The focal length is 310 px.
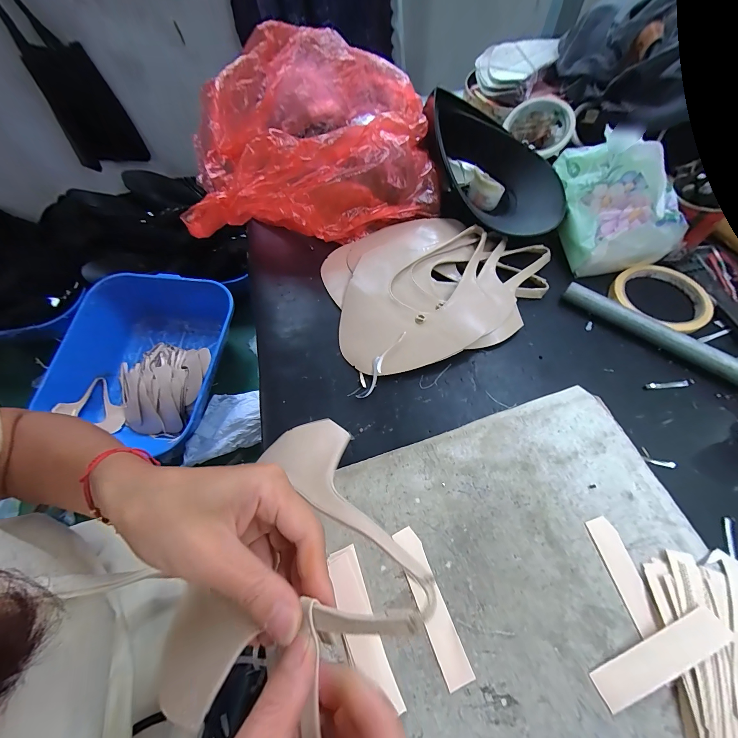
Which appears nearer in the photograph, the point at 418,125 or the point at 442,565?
the point at 442,565

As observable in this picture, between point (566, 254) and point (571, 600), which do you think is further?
point (566, 254)

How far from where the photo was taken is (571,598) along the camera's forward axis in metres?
0.210

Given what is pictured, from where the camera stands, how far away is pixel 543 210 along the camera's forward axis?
39.6 centimetres

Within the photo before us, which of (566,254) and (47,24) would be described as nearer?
(566,254)

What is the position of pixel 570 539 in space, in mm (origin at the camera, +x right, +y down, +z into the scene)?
(146, 123, 227)

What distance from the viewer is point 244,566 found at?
0.496 ft

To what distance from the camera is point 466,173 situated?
470 mm

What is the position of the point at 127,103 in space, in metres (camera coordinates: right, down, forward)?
(-1.000, -1.101, 1.298)

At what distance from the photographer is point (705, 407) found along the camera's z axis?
295 millimetres

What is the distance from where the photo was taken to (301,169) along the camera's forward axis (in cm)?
37.9

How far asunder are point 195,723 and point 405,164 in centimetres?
50.4

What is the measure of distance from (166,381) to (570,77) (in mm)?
1202

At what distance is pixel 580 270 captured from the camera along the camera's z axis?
1.217 ft

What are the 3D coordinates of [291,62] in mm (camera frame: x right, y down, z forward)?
(-107, -424, 434)

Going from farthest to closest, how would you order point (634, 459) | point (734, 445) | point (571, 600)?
point (734, 445), point (634, 459), point (571, 600)

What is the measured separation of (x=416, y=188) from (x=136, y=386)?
1.077 m

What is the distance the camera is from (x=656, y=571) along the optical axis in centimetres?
21.3

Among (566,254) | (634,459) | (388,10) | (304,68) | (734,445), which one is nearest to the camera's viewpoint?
(634,459)

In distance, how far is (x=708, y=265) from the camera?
36.7 cm

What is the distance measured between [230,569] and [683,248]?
54.5 centimetres

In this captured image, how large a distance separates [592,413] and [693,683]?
0.169 metres

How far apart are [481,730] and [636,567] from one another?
144mm
